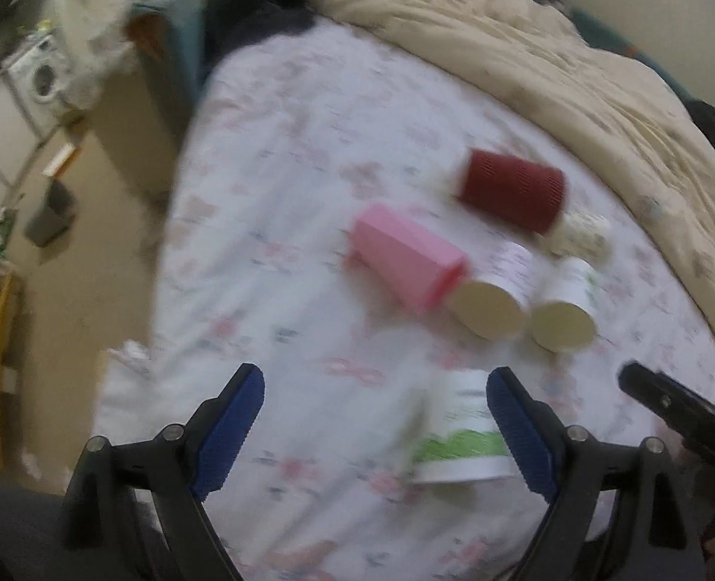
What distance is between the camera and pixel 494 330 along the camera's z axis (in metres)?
0.25

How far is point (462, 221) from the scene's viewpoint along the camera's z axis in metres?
0.32

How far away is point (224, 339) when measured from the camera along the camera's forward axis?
0.774 ft

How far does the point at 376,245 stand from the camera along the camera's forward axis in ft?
0.83

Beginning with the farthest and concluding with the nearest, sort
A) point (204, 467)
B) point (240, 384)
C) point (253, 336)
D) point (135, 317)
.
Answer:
point (135, 317)
point (253, 336)
point (240, 384)
point (204, 467)

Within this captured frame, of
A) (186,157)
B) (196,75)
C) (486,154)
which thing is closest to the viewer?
(486,154)

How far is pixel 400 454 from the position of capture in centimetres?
21.6

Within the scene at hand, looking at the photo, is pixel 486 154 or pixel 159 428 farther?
pixel 486 154

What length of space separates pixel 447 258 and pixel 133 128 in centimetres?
79.8

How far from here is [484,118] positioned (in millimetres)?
418

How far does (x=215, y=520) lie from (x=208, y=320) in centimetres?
16.4

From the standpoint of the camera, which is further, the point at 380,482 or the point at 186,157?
the point at 186,157

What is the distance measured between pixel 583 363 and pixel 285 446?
300 millimetres

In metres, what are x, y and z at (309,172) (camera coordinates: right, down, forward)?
(-0.056, -0.134, 0.329)

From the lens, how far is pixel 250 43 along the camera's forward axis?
456 mm

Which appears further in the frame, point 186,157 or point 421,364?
point 186,157

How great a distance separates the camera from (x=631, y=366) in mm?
115

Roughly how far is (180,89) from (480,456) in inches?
22.47

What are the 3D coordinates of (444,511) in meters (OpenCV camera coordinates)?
(0.066, 0.176, 0.191)

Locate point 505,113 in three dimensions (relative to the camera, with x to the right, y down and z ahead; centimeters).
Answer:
(25.2, -30.7, 42.4)

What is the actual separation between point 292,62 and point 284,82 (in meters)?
0.08

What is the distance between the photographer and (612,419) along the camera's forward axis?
0.706 feet

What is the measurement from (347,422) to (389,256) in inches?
5.31
